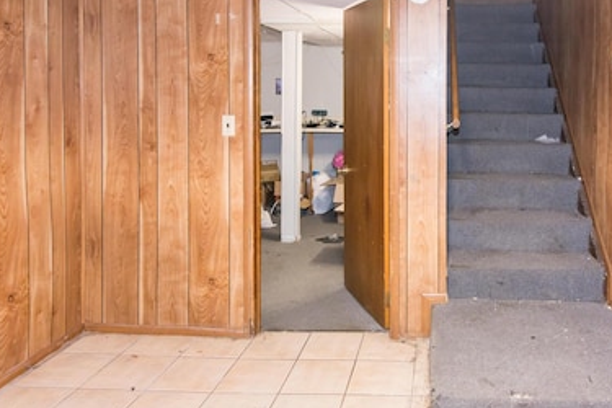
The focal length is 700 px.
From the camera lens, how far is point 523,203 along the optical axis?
4.38m

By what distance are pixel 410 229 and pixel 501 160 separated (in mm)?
1206

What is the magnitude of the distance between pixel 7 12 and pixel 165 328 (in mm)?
1816

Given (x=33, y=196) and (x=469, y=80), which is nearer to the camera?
(x=33, y=196)

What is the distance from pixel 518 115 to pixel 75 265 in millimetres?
3100

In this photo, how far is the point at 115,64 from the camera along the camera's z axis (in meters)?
3.77

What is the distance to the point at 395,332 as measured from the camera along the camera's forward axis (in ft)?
12.5

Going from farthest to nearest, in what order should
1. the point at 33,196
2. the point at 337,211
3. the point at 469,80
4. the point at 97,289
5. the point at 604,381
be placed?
the point at 337,211, the point at 469,80, the point at 97,289, the point at 33,196, the point at 604,381

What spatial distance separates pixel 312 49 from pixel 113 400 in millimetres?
6660

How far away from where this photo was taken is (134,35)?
148 inches

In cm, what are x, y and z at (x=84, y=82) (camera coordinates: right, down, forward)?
(-120, -66, 379)

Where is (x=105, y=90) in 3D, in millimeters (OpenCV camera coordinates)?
(-1088, -615, 3790)

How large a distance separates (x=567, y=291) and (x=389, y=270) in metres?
0.94

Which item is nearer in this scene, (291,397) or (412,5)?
(291,397)

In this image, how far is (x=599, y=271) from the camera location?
3.72m

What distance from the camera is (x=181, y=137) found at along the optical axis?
3.78 metres

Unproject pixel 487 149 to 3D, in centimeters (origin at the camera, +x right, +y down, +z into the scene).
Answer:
(119, -36, 463)

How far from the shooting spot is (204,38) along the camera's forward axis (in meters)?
3.74

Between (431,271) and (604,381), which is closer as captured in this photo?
(604,381)

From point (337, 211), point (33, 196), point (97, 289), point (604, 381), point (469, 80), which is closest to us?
point (604, 381)

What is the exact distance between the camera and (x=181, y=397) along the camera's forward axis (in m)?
3.06

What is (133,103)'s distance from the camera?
3781mm

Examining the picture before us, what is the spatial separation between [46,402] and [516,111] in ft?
12.2
